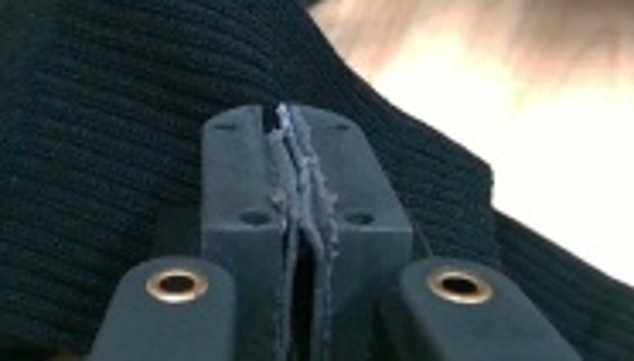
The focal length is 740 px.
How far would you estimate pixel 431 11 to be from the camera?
20.5 centimetres

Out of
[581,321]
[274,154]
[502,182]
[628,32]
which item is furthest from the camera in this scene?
[628,32]

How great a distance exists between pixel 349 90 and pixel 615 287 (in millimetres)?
67

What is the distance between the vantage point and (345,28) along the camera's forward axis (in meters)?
0.196

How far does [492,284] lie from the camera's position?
0.075m

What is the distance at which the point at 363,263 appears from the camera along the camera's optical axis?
0.082 metres

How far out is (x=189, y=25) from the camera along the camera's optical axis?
0.366 ft

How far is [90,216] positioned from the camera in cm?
10.5

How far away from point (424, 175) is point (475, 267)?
6.9 cm

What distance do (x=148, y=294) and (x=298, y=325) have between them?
2.4cm

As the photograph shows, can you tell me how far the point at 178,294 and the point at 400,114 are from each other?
90 millimetres

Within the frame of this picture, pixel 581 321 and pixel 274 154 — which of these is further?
pixel 581 321

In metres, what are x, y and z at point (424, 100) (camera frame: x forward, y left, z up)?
(0.189, -0.026, 0.020)

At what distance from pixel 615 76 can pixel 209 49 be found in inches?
5.10

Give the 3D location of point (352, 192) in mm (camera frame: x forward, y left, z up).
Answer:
(88, -4, -1)

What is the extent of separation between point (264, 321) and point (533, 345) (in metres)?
0.029

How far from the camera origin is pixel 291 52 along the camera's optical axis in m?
0.127

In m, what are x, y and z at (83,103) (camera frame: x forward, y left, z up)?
(0.110, 0.036, 0.012)

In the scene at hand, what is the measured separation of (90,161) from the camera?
107mm

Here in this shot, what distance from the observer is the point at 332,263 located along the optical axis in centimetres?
8.1

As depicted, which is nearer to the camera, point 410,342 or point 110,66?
point 410,342

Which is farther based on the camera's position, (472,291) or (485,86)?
(485,86)

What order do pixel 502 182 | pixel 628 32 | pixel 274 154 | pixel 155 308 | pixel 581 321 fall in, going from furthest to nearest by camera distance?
pixel 628 32, pixel 502 182, pixel 581 321, pixel 274 154, pixel 155 308
